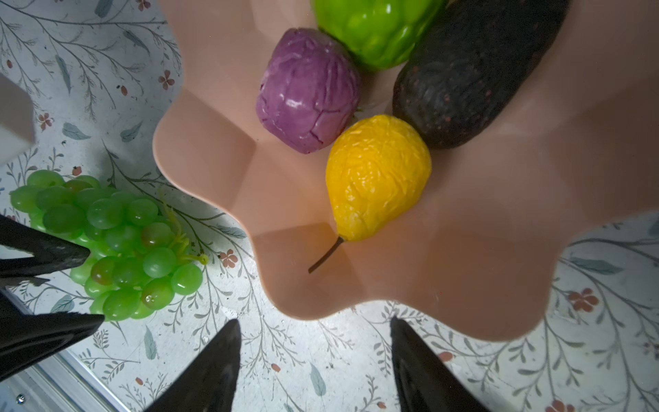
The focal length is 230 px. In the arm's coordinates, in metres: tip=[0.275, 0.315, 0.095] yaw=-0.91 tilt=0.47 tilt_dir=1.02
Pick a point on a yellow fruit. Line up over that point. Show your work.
Yellow fruit: at (378, 179)
Going straight down, the gripper lands at: (322, 310)
Offset right in the image ≈ 0.025 m
Offset up in the image ≈ 0.059 m
Image right, in the arm's axes = (cos(yaw), sin(yaw)) = (cos(-0.91), sin(-0.91)) = (0.614, -0.790)
Image up, in the arm's axes = (-sin(yaw), cos(yaw)) = (0.790, 0.614)
Move = offset right × image right + offset up × image up = 0.025 × (0.614, -0.790) + 0.059 × (0.790, 0.614) = (0.062, 0.016) m
New position = tip + move = (0.275, 0.315) + (0.062, 0.016) = (0.337, 0.331) m
Length of the move = √(0.062² + 0.016²) = 0.064 m
Lined up before moving (within 0.02 m)? 0.064 ≥ 0.02, so no
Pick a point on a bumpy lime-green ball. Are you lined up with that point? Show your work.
Bumpy lime-green ball: at (374, 31)
Going straight down, the gripper lands at: (322, 310)
Offset right in the image ≈ 0.025 m
Offset up in the image ≈ 0.121 m
Image right, in the arm's axes = (cos(yaw), sin(yaw)) = (cos(-0.91), sin(-0.91)) = (0.614, -0.790)
Image up, in the arm's axes = (-sin(yaw), cos(yaw)) = (0.790, 0.614)
Move = offset right × image right + offset up × image up = 0.025 × (0.614, -0.790) + 0.121 × (0.790, 0.614) = (0.111, 0.055) m
New position = tip + move = (0.275, 0.315) + (0.111, 0.055) = (0.386, 0.370) m
Length of the move = √(0.111² + 0.055²) = 0.124 m
Lined up (within 0.02 m)? 0.124 ≥ 0.02, so no
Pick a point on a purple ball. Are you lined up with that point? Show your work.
Purple ball: at (308, 90)
Going straight down, the gripper lands at: (322, 310)
Offset right in the image ≈ -0.006 m
Offset up in the image ≈ 0.097 m
Image right, in the arm's axes = (cos(yaw), sin(yaw)) = (cos(-0.91), sin(-0.91)) = (0.614, -0.790)
Image up, in the arm's axes = (-sin(yaw), cos(yaw)) = (0.790, 0.614)
Move = offset right × image right + offset up × image up = -0.006 × (0.614, -0.790) + 0.097 × (0.790, 0.614) = (0.073, 0.064) m
New position = tip + move = (0.275, 0.315) + (0.073, 0.064) = (0.348, 0.379) m
Length of the move = √(0.073² + 0.064²) = 0.097 m
Lined up (within 0.02 m)? 0.097 ≥ 0.02, so no
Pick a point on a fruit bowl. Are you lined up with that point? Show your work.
Fruit bowl: at (199, 150)
Going straight down, the gripper lands at: (322, 310)
Offset right in the image ≈ -0.070 m
Offset up in the image ≈ 0.076 m
Image right, in the arm's axes = (cos(yaw), sin(yaw)) = (cos(-0.91), sin(-0.91)) = (0.614, -0.790)
Image up, in the arm's axes = (-sin(yaw), cos(yaw)) = (0.790, 0.614)
Move = offset right × image right + offset up × image up = -0.070 × (0.614, -0.790) + 0.076 × (0.790, 0.614) = (0.017, 0.102) m
New position = tip + move = (0.275, 0.315) + (0.017, 0.102) = (0.292, 0.417) m
Length of the move = √(0.017² + 0.102²) = 0.103 m
Lined up (within 0.02 m)? 0.103 ≥ 0.02, so no
